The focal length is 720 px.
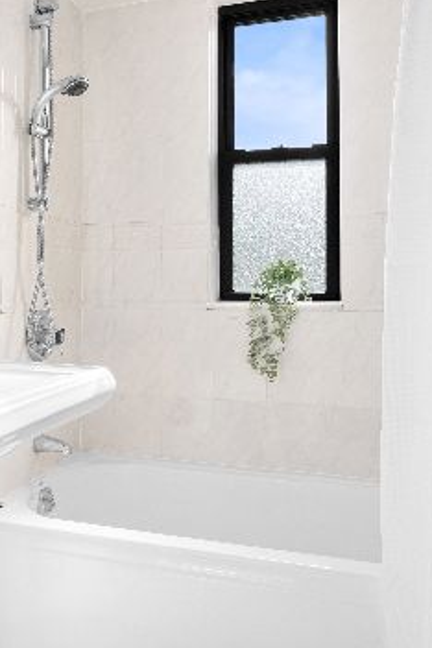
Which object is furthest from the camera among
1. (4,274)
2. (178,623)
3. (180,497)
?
(180,497)

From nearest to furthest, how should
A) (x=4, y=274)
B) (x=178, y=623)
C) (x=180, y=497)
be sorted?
(x=178, y=623)
(x=4, y=274)
(x=180, y=497)

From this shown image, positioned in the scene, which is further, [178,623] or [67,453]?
[67,453]

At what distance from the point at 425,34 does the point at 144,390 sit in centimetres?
178

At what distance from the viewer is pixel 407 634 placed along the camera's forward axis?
161 centimetres

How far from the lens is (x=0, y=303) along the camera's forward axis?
7.57ft

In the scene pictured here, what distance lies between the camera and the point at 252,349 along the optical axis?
2758 mm

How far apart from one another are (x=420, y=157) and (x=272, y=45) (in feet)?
5.15

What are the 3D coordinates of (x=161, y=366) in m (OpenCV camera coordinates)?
(-0.23, 0.17, 2.90)

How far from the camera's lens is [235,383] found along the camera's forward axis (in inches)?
111

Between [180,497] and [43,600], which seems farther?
[180,497]

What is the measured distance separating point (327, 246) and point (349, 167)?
0.33 meters

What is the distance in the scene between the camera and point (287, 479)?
8.88ft

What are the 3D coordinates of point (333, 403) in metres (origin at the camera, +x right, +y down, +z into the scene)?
(0.42, 0.28, 2.72)

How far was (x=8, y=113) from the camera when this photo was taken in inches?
91.3

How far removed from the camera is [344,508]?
2637mm

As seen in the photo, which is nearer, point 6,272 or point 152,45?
point 6,272

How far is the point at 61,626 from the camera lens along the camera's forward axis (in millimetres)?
1959

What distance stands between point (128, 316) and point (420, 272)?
5.11 feet

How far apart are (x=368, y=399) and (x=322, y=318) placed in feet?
1.09

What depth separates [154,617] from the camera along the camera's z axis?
1.89 m

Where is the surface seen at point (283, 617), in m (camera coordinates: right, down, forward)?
(0.15, 0.70, 1.80)

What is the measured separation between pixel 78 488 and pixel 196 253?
3.33 feet
